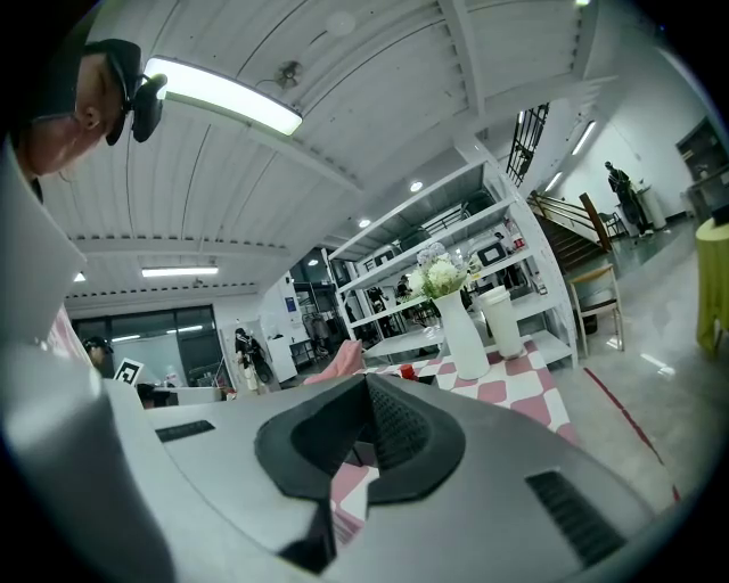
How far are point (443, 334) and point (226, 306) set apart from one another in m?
4.71

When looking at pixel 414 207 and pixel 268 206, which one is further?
pixel 268 206

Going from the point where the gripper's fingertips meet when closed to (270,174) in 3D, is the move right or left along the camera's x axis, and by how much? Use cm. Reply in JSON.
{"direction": "left", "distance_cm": 112.8}

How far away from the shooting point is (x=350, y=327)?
1898mm

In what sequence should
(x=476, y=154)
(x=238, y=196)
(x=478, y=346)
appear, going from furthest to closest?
(x=238, y=196), (x=476, y=154), (x=478, y=346)

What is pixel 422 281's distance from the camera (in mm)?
420

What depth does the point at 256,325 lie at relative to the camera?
363.2 centimetres

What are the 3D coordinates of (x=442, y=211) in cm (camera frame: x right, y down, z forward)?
(88.6, -94.4, 182.5)

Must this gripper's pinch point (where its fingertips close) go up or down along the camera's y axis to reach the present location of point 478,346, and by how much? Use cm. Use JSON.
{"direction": "down", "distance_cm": 9.1}

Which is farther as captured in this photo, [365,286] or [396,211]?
[365,286]

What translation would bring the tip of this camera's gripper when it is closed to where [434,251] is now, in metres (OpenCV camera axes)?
(0.194, -0.165, 0.348)

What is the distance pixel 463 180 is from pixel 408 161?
1.07 metres

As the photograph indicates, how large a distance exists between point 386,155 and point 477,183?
1281 mm

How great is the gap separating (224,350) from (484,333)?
14.736 ft

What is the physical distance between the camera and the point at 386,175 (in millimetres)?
2158

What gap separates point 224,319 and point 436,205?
484.7cm

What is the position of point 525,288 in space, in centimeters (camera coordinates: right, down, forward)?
(368.3, -5.8, 316.1)

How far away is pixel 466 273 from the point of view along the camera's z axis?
386 millimetres

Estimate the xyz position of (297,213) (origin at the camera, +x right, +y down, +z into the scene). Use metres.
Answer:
(-1.111, -1.244, 2.502)

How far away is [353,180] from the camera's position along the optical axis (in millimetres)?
2186

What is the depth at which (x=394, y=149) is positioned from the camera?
1906mm

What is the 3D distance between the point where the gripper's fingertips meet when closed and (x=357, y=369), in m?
1.58

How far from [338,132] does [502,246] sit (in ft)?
6.57

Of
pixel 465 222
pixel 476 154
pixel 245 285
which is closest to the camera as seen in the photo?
pixel 465 222

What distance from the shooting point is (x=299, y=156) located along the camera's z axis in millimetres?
1394

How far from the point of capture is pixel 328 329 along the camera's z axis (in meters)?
5.62

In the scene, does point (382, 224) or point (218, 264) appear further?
point (218, 264)
